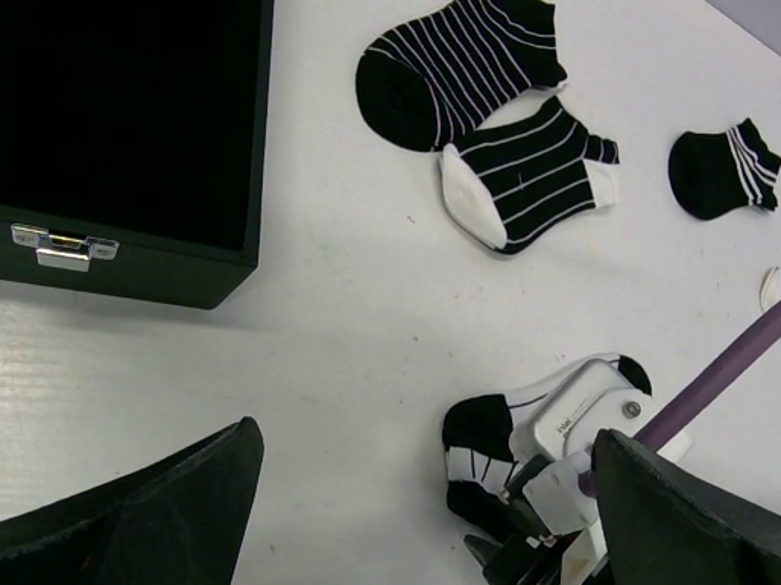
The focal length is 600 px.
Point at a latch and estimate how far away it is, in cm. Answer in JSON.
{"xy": [58, 249], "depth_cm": 20.8}
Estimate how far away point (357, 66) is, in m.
0.365
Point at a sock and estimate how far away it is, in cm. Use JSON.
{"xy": [722, 173], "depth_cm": 58.0}
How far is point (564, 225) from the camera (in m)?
0.449
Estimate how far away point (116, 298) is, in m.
0.271
